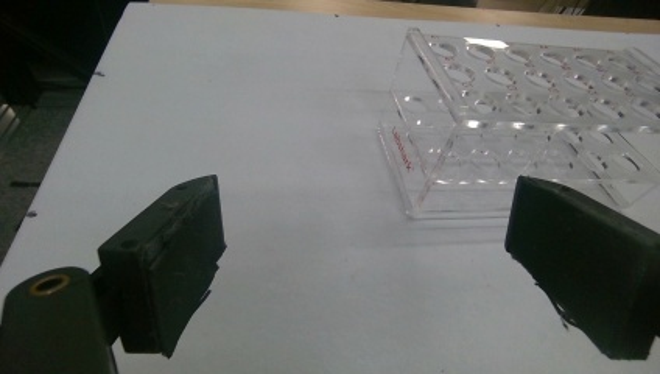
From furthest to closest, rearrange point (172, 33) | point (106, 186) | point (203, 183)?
point (172, 33) > point (106, 186) > point (203, 183)

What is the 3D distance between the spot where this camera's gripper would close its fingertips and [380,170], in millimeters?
109

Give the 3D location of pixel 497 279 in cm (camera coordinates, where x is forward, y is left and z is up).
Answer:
(17.6, -8.8, -4.8)

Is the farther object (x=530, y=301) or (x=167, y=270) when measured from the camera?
(x=530, y=301)

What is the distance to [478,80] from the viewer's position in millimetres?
167

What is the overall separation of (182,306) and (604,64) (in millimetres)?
254

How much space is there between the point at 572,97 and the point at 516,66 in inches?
1.30

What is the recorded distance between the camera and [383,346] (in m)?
0.146

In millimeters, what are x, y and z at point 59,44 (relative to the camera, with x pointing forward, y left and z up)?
(1019, 820, 434)

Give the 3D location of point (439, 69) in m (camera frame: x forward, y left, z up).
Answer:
(0.166, -0.054, 0.058)

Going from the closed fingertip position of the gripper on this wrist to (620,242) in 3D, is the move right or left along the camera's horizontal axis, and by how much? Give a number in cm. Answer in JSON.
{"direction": "right", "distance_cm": 5.0}

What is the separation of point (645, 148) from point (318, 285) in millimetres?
294

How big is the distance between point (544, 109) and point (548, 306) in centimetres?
9.8

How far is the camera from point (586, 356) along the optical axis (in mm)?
156

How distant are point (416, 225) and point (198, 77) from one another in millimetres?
194

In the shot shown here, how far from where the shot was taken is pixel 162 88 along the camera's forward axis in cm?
24.3

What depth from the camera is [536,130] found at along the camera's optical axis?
0.154 metres

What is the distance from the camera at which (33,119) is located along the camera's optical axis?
3.572 feet

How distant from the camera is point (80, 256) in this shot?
15.3cm

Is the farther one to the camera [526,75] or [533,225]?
[526,75]

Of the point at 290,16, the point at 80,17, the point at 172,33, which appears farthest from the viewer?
the point at 80,17

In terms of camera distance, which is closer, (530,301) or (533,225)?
(533,225)

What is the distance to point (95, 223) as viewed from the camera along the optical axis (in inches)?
6.51

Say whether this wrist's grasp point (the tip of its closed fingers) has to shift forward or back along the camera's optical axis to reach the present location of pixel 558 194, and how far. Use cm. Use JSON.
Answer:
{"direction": "back", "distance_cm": 2.7}

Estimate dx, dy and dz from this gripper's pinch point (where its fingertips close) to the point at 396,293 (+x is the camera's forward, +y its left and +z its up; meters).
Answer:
(0.052, -0.022, -0.049)

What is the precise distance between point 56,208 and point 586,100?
27.0cm

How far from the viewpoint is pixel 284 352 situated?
139 mm
